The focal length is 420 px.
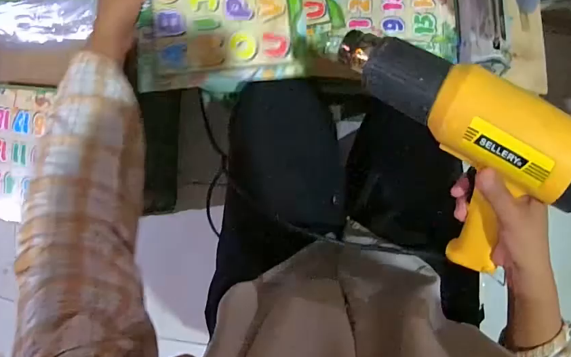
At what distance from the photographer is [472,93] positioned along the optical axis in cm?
28.3

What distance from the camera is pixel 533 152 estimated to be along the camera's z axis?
26.6 cm

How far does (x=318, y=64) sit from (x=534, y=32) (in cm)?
40.7

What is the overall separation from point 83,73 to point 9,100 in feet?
1.068

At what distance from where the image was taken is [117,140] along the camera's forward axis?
1.294 feet

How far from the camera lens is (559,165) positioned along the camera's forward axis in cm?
25.9

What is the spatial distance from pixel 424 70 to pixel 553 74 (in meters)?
1.699

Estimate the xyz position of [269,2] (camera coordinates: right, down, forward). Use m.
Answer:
(-0.021, -0.214, 0.478)

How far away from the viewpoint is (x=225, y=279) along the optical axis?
559mm

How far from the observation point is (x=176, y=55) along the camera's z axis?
456mm

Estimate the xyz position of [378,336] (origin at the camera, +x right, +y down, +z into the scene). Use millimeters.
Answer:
(80, 141, 344)

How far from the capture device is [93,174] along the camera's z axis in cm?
36.3

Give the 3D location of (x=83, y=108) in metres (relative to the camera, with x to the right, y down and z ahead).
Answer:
(-0.194, -0.062, 0.363)

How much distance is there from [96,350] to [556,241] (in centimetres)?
107.9

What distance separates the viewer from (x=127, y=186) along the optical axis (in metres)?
0.405

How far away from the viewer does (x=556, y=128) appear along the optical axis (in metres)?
0.258
